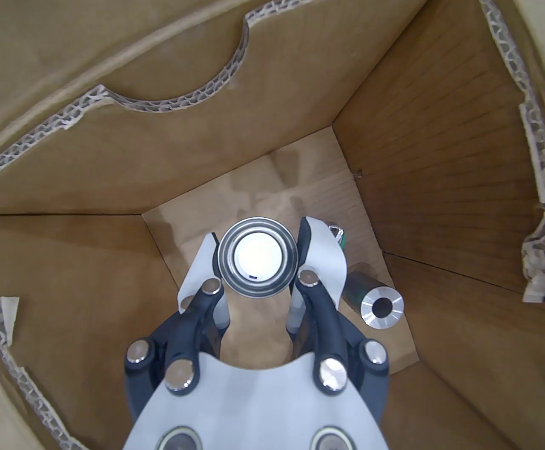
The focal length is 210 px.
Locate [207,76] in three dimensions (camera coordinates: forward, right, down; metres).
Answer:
(0.074, -0.023, -0.057)

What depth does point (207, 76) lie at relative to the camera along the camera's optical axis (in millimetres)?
75

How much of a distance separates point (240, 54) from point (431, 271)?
18.8cm

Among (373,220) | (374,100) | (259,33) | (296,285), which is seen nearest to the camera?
(259,33)

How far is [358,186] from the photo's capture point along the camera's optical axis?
206mm

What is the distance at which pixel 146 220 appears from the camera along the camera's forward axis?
0.707ft

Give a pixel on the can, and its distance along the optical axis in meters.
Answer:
(256,256), 0.100 meters

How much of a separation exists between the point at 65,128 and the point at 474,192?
175mm

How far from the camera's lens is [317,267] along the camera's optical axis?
9.7cm

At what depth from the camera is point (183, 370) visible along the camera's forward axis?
0.056 meters

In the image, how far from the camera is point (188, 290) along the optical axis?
9.3 centimetres

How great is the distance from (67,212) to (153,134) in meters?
0.092

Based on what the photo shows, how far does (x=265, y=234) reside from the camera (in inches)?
4.01

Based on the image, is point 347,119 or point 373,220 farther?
point 373,220

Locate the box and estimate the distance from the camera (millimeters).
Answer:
(127, 171), 113 millimeters

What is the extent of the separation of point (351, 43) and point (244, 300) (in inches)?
8.80

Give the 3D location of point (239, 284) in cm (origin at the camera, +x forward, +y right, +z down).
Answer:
(10.0, -1.4, 2.8)

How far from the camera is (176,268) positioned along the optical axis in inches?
8.68
